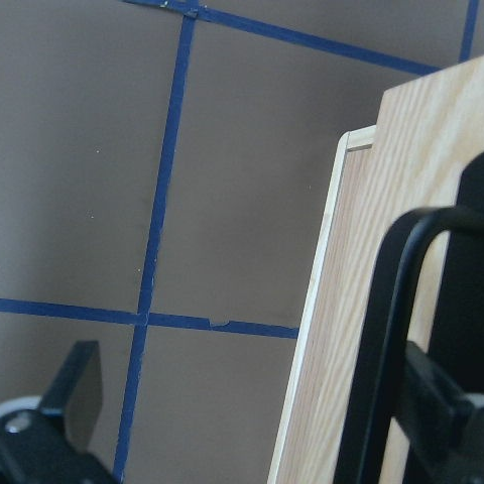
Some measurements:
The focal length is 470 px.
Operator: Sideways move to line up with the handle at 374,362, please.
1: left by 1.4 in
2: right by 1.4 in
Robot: 2
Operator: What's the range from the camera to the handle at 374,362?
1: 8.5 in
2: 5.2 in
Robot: 2
